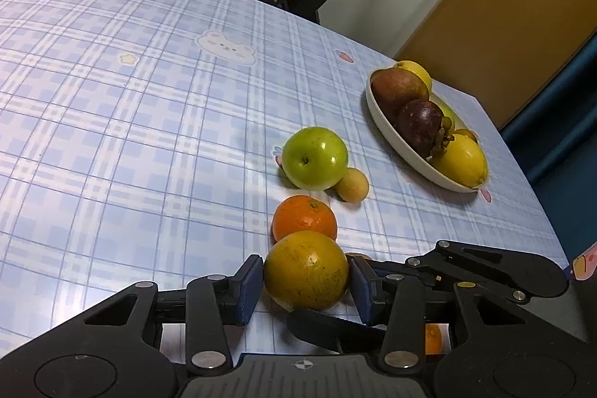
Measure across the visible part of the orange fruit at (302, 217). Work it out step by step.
Actual size ~ 3.5 cm
Edge pixels: (273, 218), (334, 216)
Size in the image = sqrt((334 - 273)**2 + (218 - 216)**2) = 61 px
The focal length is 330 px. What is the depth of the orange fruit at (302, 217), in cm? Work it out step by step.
Depth = focal length * actual size / size in the image = 330 * 3.5 / 61 = 18.9 cm
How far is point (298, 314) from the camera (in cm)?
13.2
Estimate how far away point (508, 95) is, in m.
0.63
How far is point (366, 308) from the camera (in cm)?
10.9
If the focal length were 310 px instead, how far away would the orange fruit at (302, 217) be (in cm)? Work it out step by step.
Depth = focal length * actual size / size in the image = 310 * 3.5 / 61 = 17.8 cm
